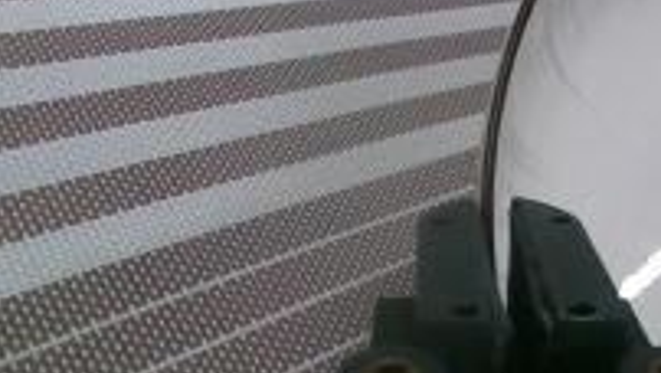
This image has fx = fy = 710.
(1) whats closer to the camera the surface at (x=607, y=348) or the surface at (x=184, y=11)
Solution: the surface at (x=607, y=348)
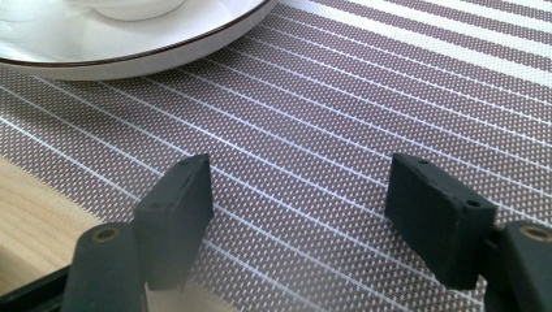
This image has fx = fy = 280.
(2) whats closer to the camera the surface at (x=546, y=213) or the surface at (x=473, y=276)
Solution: the surface at (x=473, y=276)
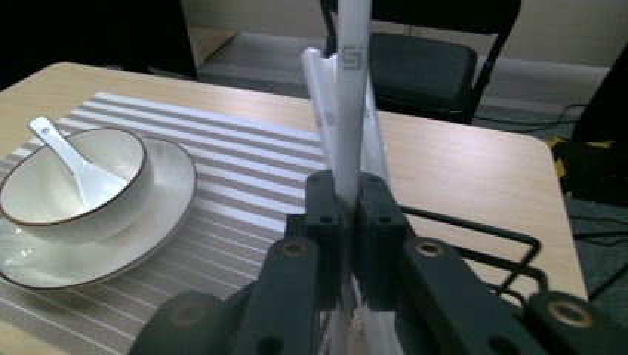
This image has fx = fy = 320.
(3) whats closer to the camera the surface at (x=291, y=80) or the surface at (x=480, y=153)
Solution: the surface at (x=480, y=153)
